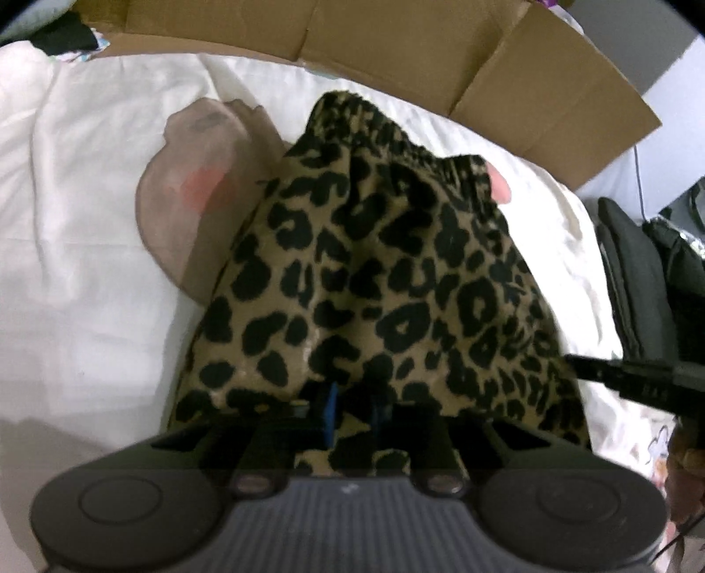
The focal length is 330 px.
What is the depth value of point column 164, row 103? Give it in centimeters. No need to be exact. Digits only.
18
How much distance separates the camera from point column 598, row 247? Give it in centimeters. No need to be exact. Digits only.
31
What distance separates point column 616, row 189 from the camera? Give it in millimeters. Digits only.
358
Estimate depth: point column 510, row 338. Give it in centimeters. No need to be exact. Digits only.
17
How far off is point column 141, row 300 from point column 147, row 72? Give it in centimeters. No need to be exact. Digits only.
23
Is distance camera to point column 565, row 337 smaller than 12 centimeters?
No
